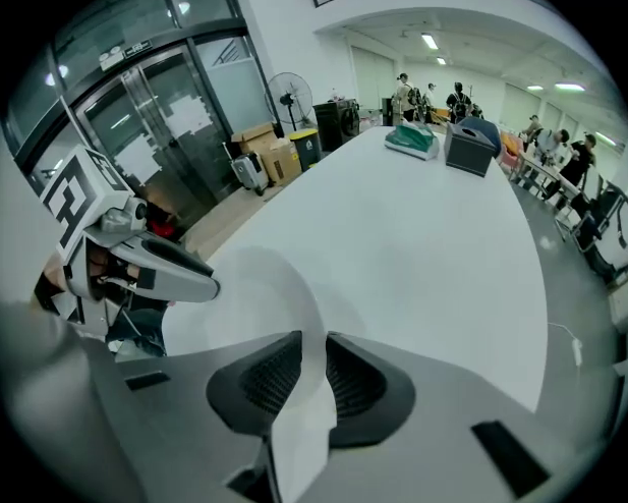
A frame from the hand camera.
how far away is the spot at pixel [360, 127] from the camera in this shot
a) 2.43 m
b) 1.14 m

a

depth of the spot at pixel [317, 120]
a) 2.07 m
b) 4.42 m
c) 0.96 m

a

camera to the spot at pixel [223, 223] distance pls
a) 3.72 m
b) 1.70 m
c) 8.16 m
d) 0.77 m

b

How much extra depth does the spot at pixel [190, 145] have over the spot at pixel [286, 205]?
a) 1.08 m
b) 0.53 m
c) 4.42 m
d) 2.18 m

a

Which of the two, the spot at pixel [448, 189] or the spot at pixel [400, 342], is further from the camera?
a) the spot at pixel [448, 189]
b) the spot at pixel [400, 342]

a

Please give distance of the spot at pixel [448, 189] from the spot at pixel [360, 127].
a) 5.94 m
b) 3.18 m

b

Estimate the distance that separates the spot at pixel [286, 205] and the spot at pixel [190, 145].
a) 2.24 m
b) 1.10 m

a

